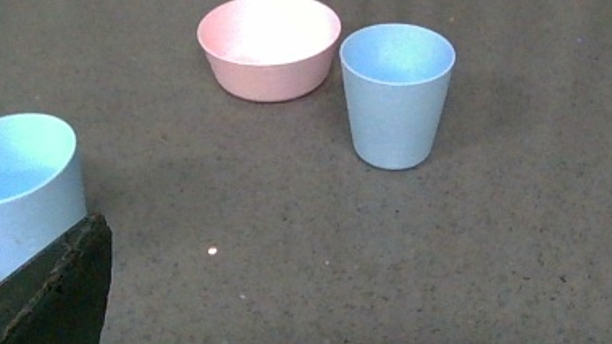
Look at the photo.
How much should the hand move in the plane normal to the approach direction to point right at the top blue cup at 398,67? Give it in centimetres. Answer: 4.6 centimeters to the right / 15.5 centimeters down.
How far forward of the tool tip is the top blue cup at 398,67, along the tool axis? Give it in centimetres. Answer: About 33.6 centimeters.
